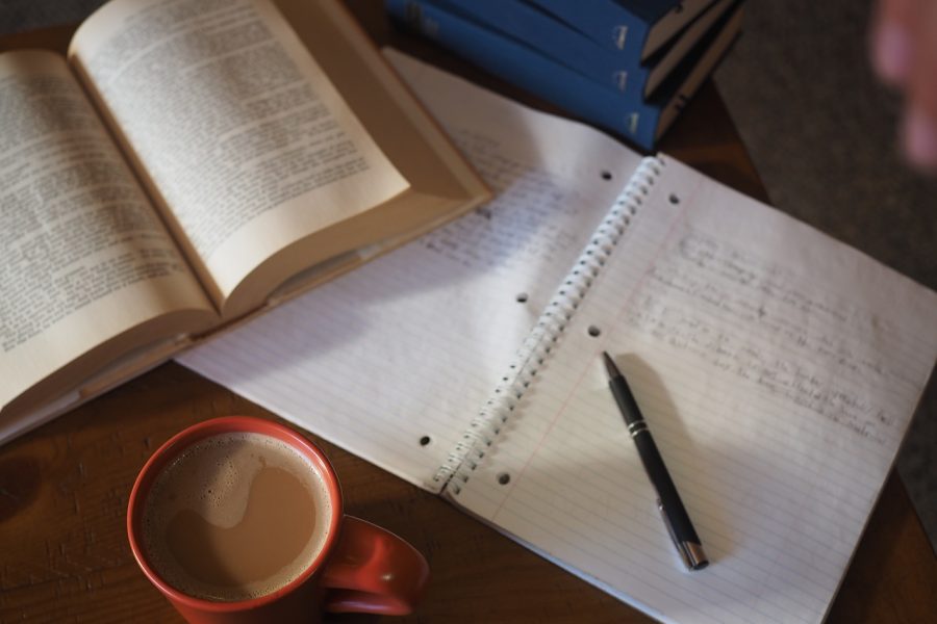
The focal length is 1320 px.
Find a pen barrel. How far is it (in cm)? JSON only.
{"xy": [664, 487], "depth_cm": 74.0}
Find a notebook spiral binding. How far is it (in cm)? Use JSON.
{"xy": [545, 331], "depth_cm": 79.6}
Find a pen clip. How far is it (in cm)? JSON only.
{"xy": [684, 546], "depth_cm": 72.3}
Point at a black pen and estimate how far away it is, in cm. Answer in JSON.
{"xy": [656, 472], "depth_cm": 74.4}
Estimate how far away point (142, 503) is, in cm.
63.9
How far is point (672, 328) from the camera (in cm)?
80.8
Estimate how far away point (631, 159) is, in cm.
88.2
